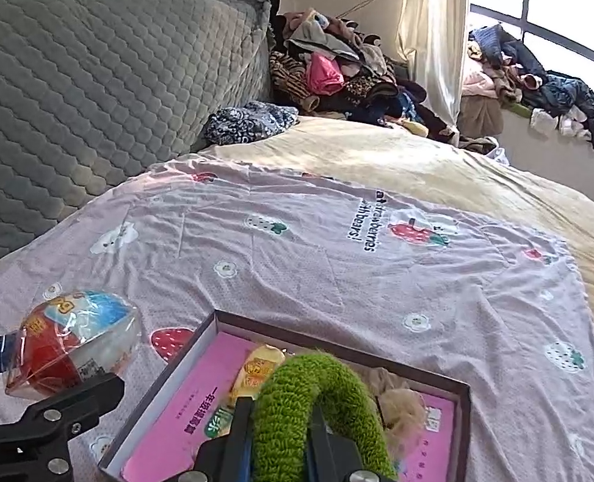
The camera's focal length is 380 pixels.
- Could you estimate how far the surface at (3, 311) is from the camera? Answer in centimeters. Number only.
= 40.8
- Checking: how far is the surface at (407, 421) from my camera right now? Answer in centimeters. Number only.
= 29.4
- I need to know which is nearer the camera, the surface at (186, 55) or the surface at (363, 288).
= surface at (363, 288)
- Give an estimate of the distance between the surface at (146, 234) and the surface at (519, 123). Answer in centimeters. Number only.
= 254.8
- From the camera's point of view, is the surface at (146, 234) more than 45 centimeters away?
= yes
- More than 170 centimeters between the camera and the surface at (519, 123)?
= yes
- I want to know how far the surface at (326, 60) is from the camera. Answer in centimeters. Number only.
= 161.9
